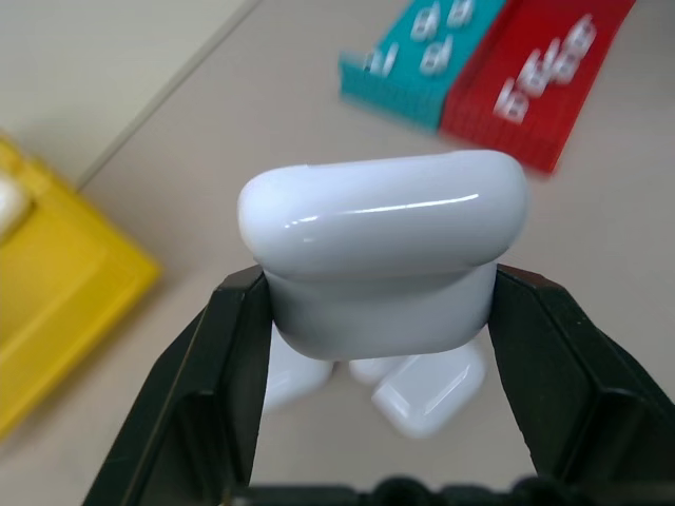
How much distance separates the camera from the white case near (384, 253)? Maybe 7.3 centimeters.
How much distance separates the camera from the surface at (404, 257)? Maybe 7.4 centimeters.
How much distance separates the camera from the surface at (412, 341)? Maybe 9.1 centimeters.
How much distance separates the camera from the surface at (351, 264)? Maybe 7.4 centimeters.
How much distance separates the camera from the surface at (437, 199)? Maybe 7.1 centimeters.
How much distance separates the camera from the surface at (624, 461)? Maybe 6.2 centimeters.
